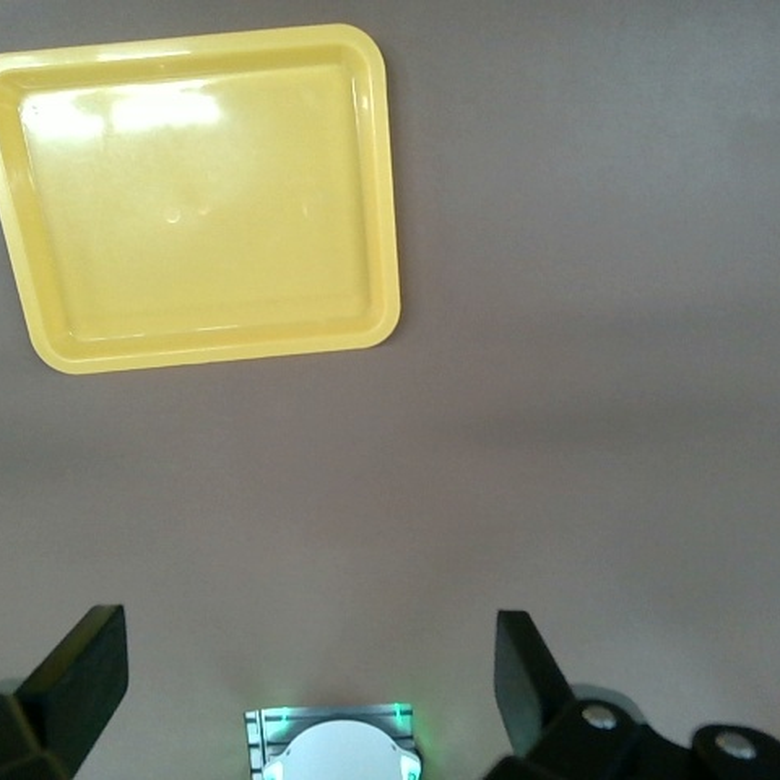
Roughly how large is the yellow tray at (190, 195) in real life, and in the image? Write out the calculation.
True size ≈ 33.5 cm
Edges: (1, 218), (393, 182)
Apparent size = √((393 - 1)² + (218 - 182)²) = 394 px
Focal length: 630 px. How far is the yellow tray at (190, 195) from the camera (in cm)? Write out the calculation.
Distance from the camera = focal length · true size / apparent size = 630 · 33.5 / 394 = 53.6 cm
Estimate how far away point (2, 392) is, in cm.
60.7
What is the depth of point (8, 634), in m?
0.69
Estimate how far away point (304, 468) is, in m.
0.64
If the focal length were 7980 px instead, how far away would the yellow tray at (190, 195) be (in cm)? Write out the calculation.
Distance from the camera = focal length · true size / apparent size = 7980 · 33.5 / 394 = 678.5 cm
